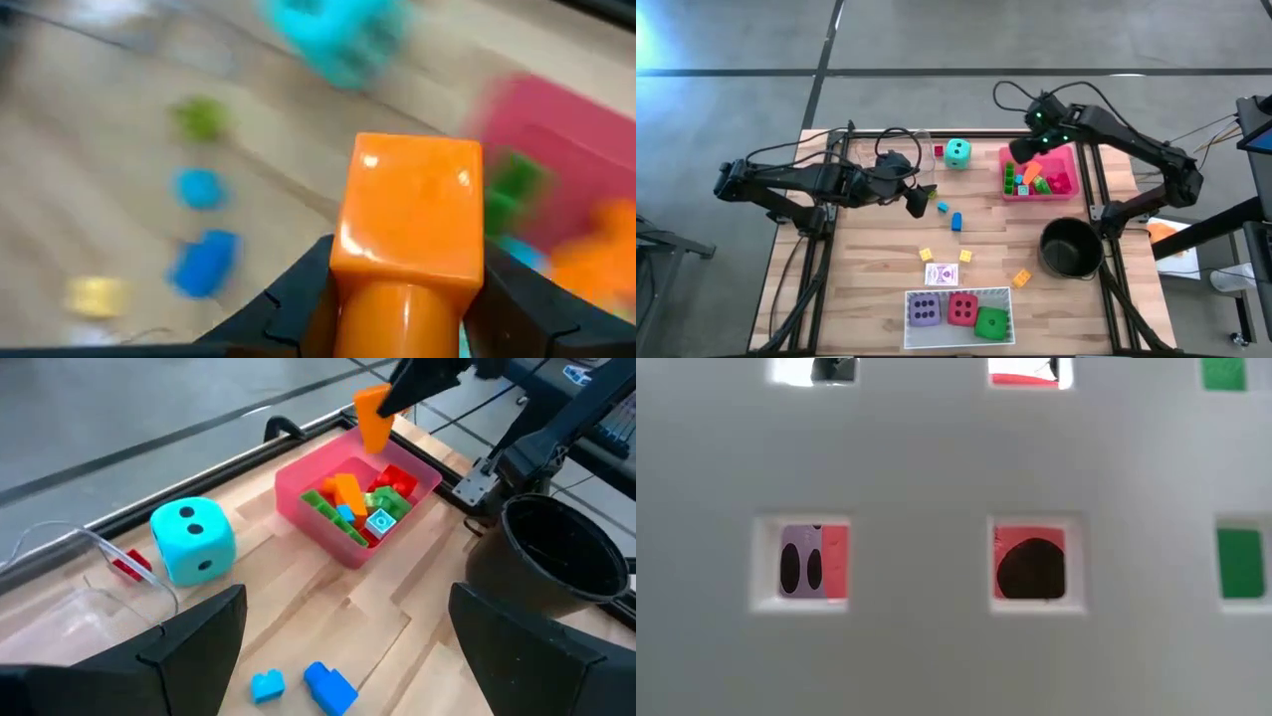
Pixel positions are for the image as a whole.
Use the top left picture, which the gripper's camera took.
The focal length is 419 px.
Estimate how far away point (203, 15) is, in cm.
41.8
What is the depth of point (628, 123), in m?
0.290
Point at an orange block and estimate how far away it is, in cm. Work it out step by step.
Location: (408, 266)
Opposite edges: (331, 268), (483, 276)
Span in pixels = sqrt((483 - 331)^2 + (276 - 268)^2) = 152 px
True span: about 3.0 cm
Depth = focal length * true span / span in pixels = 419 * 3.0 / 152 = 8.3 cm
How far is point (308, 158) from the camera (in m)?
0.367
